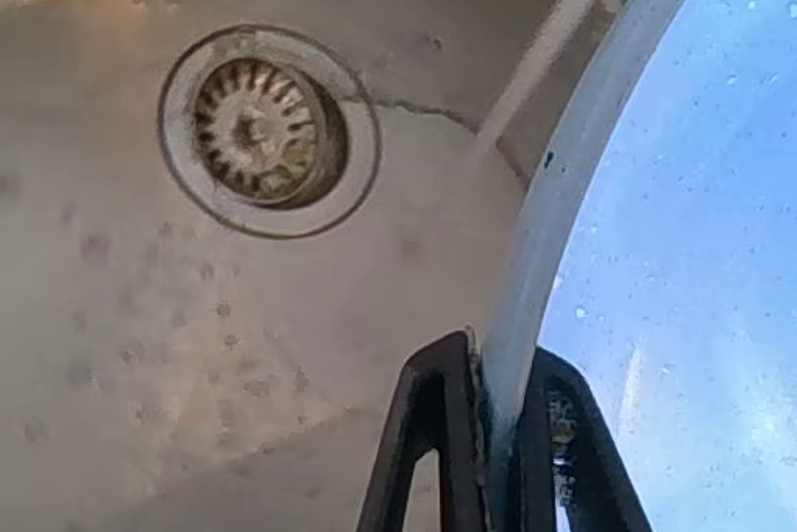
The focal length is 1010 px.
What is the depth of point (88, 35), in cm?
48.6
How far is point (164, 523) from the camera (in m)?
0.476
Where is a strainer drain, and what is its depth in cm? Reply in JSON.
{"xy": [269, 130], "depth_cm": 51.5}
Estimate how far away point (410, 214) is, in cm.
54.1
